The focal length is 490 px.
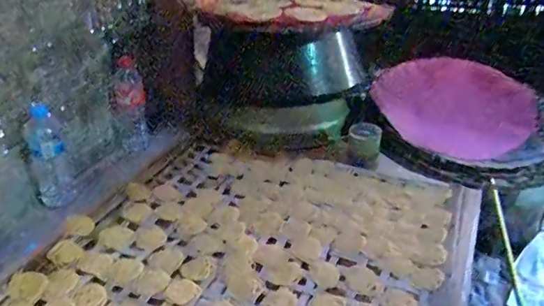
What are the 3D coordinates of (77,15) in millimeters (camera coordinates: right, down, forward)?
(-429, -302, 1078)

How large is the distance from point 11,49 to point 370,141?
28.50 inches

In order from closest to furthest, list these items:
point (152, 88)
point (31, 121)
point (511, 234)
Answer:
1. point (31, 121)
2. point (152, 88)
3. point (511, 234)

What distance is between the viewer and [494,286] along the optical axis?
6.309ft

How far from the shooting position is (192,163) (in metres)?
1.013

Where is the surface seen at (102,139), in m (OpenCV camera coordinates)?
(-0.419, -0.034, 1.206)

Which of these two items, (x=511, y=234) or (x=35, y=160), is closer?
(x=35, y=160)

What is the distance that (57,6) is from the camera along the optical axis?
3.345ft

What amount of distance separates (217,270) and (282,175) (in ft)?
0.944

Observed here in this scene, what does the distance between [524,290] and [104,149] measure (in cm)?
169.6

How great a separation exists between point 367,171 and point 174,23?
0.649 meters

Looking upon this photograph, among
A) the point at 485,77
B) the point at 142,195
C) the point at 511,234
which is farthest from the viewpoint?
the point at 511,234

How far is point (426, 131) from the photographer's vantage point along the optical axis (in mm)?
1179

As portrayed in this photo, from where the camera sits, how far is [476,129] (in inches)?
44.85

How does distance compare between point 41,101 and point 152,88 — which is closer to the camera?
point 41,101

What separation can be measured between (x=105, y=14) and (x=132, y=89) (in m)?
0.184

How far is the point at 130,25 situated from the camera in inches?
47.43

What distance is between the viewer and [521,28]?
0.803 metres

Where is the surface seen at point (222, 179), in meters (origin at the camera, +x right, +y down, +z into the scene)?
(-0.096, 0.051, 0.955)

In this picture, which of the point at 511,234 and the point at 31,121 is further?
the point at 511,234

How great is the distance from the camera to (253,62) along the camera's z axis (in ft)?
3.525

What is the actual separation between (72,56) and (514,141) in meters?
1.039

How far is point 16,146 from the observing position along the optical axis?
98.2cm
